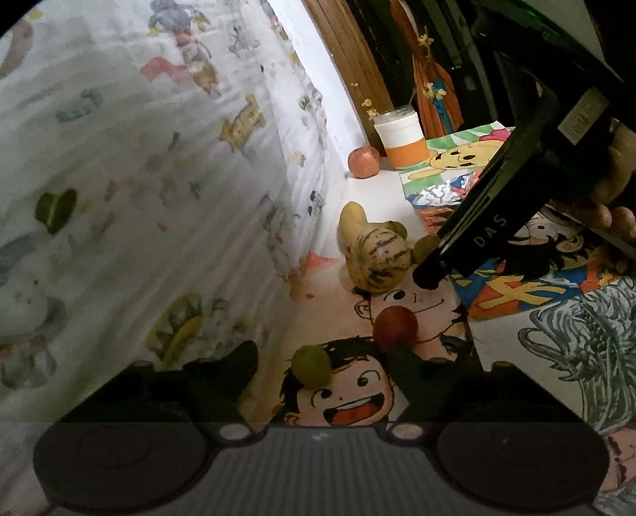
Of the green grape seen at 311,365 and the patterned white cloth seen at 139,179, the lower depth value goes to the patterned white cloth.
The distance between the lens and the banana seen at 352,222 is 0.314 m.
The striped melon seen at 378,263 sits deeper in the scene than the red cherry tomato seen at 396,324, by 0.042 m.
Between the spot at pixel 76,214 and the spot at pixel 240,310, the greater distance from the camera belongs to the spot at pixel 240,310.
